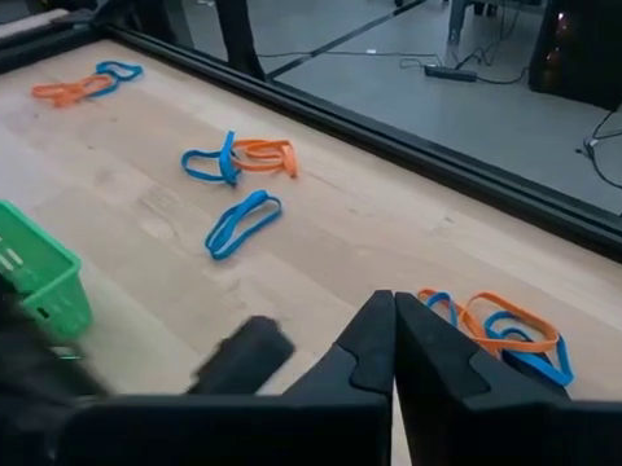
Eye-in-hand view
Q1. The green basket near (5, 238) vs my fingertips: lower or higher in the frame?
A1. Higher

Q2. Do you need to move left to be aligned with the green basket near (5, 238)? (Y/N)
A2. Y

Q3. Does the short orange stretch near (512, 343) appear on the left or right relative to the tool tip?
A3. Right

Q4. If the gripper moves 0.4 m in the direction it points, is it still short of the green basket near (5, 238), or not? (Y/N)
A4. N

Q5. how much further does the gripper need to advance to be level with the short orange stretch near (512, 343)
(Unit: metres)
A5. Around 0.122 m

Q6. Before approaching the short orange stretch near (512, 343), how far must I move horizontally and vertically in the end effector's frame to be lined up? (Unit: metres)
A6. 0.084 m right, 0.098 m down

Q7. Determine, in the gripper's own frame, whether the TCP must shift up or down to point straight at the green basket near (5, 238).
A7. Down

